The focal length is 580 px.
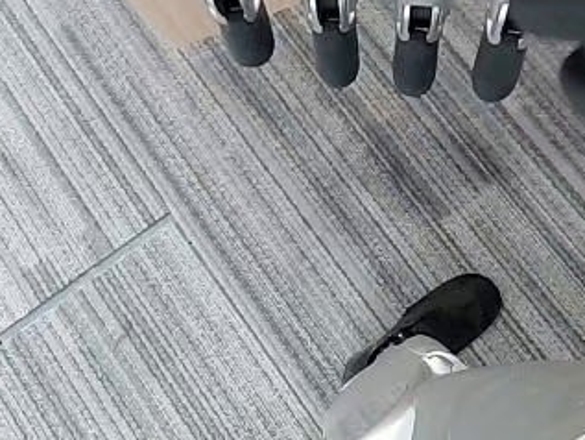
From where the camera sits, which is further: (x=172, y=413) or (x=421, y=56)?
(x=172, y=413)

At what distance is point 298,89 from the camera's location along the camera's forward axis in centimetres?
68.2

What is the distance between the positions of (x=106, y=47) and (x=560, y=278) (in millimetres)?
599

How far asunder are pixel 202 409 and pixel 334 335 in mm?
164

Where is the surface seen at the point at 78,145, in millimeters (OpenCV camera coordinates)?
(-248, -89, 730)

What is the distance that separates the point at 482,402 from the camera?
18.0 centimetres

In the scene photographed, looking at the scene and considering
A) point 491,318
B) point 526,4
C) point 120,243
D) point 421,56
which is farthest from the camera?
point 120,243

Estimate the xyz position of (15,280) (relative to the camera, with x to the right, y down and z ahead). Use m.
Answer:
(-0.311, 0.068, 0.716)

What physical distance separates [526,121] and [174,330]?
45.8cm

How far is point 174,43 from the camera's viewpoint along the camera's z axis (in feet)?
2.143

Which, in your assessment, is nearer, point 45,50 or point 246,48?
point 246,48

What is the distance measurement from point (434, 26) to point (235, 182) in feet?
1.725

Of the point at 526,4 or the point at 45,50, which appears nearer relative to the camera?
the point at 526,4

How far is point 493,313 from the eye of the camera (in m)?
0.592

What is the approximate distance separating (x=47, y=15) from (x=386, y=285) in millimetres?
537

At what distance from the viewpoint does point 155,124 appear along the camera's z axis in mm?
713

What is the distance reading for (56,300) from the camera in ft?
2.301

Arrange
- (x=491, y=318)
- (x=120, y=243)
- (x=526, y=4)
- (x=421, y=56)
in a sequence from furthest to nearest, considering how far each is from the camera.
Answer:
(x=120, y=243)
(x=491, y=318)
(x=421, y=56)
(x=526, y=4)

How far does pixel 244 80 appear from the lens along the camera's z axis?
0.699 meters

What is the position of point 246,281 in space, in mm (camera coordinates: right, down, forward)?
(-49, 69, 658)

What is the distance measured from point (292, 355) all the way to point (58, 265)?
29.1 cm

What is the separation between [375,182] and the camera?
0.644 meters

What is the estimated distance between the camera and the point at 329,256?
0.643m
